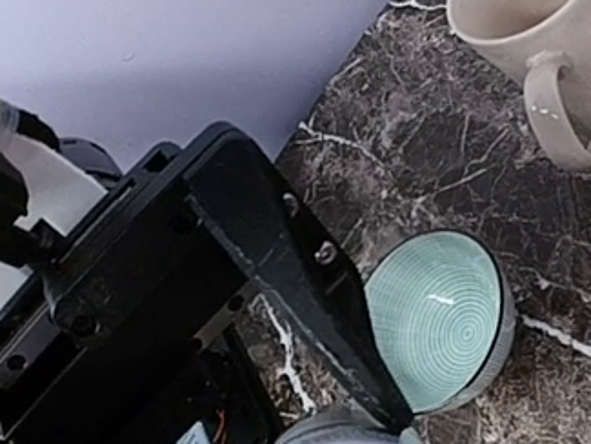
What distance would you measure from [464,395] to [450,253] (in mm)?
87

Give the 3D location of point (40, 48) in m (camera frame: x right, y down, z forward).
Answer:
(-0.254, -0.175, 0.574)

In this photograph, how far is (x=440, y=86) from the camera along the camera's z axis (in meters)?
0.51

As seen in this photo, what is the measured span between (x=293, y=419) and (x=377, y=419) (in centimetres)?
38.0

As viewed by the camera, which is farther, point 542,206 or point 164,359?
point 542,206

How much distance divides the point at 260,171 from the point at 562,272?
0.26m

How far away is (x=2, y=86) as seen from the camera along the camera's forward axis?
1.888 ft

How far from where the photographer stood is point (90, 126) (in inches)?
24.75

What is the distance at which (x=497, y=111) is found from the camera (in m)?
0.45

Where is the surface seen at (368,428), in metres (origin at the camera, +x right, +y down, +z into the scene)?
(0.014, 0.040, 0.116)

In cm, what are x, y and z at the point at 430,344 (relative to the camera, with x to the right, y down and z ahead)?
(8.5, 7.8, 38.5)

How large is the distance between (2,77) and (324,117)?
331 millimetres

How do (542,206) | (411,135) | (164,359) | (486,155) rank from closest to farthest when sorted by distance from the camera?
(164,359)
(542,206)
(486,155)
(411,135)

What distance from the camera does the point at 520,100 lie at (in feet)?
1.42

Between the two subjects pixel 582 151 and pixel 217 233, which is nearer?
pixel 217 233

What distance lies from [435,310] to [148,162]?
10.28 inches

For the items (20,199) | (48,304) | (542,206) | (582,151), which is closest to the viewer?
(20,199)

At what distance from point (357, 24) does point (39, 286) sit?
0.58 meters

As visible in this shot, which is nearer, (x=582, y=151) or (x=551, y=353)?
(x=582, y=151)

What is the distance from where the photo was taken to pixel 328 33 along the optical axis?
67.8 centimetres

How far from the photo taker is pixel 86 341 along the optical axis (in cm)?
16.3

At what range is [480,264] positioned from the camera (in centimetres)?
33.6

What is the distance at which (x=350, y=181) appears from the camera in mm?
551
